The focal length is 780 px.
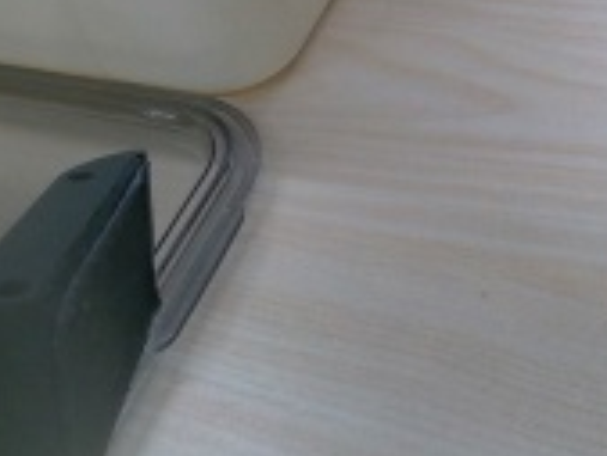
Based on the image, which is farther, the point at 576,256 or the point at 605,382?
the point at 576,256

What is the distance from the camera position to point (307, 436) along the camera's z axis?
0.161m

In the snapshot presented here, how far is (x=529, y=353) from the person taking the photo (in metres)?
0.164

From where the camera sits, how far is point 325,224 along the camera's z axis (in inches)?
7.74

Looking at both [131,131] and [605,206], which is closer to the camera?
[605,206]

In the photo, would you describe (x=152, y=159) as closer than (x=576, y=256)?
No

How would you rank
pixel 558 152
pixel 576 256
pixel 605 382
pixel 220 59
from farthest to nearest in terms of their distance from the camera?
pixel 220 59 → pixel 558 152 → pixel 576 256 → pixel 605 382

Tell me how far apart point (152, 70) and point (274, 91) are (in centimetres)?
3.7

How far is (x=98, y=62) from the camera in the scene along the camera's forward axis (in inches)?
9.25

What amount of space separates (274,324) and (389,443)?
0.038 metres

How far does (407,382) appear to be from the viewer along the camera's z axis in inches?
6.50

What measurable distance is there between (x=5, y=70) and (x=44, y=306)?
21.4 cm

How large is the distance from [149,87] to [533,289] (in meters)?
0.132

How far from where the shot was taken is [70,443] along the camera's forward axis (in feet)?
0.245

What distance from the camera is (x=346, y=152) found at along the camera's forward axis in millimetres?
212

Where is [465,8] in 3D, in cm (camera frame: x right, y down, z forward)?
(5.2, -7.0, 24.4)

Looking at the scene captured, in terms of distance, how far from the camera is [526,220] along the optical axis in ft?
0.613

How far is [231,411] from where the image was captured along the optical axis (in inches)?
6.60

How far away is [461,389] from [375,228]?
4.7 centimetres

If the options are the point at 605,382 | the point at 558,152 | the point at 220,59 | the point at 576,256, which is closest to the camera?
the point at 605,382

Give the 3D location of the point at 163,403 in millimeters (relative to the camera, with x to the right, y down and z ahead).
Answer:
(-30, 37, 172)

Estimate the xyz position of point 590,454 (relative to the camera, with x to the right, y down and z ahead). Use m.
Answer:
(0.054, 0.042, 0.149)

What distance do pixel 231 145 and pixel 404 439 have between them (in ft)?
0.321
